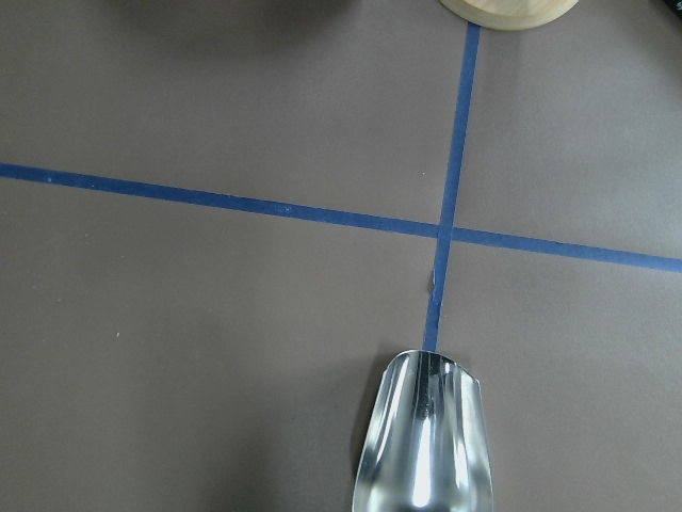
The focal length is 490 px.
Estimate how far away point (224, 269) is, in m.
0.359
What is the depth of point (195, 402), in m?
0.357
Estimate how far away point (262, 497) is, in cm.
36.0
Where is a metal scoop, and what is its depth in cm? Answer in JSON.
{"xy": [424, 463], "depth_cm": 34.2}
